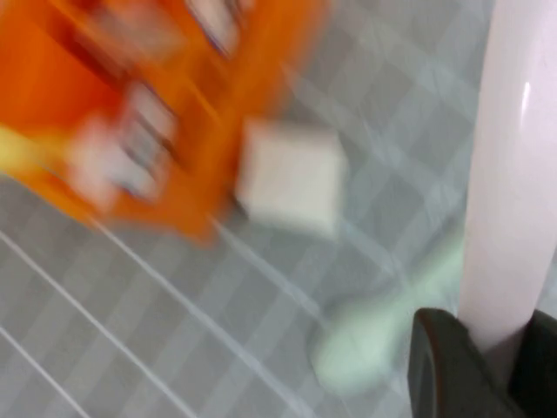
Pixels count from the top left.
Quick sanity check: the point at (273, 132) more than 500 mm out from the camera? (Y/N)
N
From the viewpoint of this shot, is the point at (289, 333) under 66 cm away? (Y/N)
Y
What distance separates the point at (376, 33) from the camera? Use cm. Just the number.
36.9
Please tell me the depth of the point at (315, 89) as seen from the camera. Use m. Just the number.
0.376
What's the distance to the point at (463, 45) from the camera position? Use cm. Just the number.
35.4
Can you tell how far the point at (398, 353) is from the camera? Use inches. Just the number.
13.5
